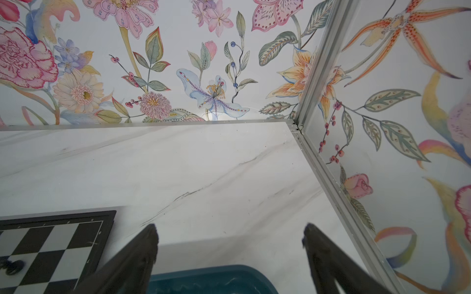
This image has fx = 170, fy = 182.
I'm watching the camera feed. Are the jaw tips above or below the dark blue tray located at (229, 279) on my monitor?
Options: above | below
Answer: above
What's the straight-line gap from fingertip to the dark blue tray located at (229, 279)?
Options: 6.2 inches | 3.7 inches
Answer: 6.2 inches
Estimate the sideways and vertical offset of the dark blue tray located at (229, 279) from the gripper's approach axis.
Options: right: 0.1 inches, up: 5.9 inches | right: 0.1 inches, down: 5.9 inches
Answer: right: 0.1 inches, down: 5.9 inches
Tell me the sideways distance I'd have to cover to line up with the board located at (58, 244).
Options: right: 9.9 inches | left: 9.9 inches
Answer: left: 9.9 inches
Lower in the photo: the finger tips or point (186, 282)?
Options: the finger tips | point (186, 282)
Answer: point (186, 282)
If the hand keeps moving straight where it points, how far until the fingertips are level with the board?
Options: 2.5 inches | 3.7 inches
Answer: 3.7 inches
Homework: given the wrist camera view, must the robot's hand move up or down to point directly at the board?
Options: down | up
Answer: down
